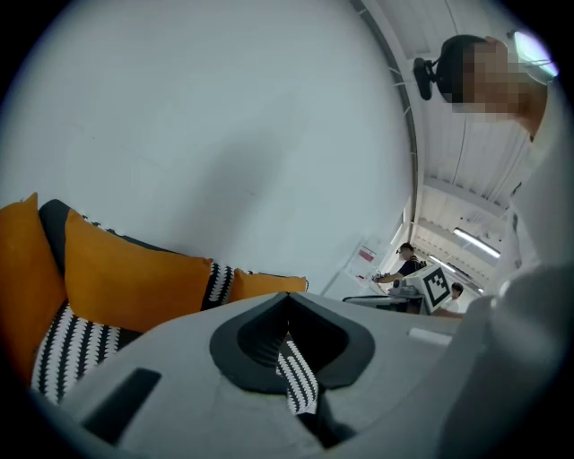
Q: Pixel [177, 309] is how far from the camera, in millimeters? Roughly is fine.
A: Approximately 341 mm.
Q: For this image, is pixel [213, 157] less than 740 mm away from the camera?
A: Yes.
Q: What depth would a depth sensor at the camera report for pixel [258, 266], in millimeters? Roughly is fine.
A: Approximately 741 mm.
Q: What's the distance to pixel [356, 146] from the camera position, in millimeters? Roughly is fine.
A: Approximately 807 mm.
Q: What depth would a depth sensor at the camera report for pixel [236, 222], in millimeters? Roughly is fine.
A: Approximately 576 mm.
